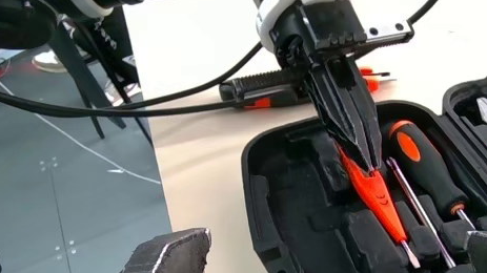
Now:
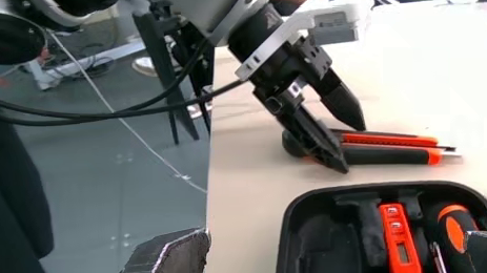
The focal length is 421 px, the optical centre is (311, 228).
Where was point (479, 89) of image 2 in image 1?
[401, 15]
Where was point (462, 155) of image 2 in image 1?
[397, 78]
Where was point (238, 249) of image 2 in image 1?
[201, 204]
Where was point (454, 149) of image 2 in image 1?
[389, 74]
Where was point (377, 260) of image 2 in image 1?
[340, 184]
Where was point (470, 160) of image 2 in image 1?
[406, 81]
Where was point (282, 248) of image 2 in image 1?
[247, 189]
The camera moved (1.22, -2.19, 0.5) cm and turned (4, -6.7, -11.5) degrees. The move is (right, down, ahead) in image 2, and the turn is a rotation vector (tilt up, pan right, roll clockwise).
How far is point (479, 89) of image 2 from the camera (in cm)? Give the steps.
Match in image 1: (401, 15)
Lens distortion: small
Without the rotation = (401, 15) rotated by (-4, 6.7, 11.5) degrees = (489, 70)
Shift in y = 70 − 89 = -19 px
Pixels from centre = 70 − 228 = -158 px
Depth = (focal length × move down − pixels from centre × move ahead) / shift = (421 × (-2.19) − (-158) × 0.5) / (-19) = (-921.99 − (-79)) / (-19) = -842.99 / (-19) = 44.4 cm
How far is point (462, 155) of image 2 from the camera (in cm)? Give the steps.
Match in image 1: (397, 78)
Lens distortion: small
Without the rotation = (397, 78) rotated by (-4, 6.7, 11.5) degrees = (473, 131)
Shift in y = 131 − 155 = -24 px
Pixels from centre = 131 − 228 = -97 px
Depth = (focal length × move down − pixels from centre × move ahead) / shift = (421 × (-2.19) − (-97) × 0.5) / (-24) = (-921.99 − (-48.5)) / (-24) = -873.49 / (-24) = 36.4 cm
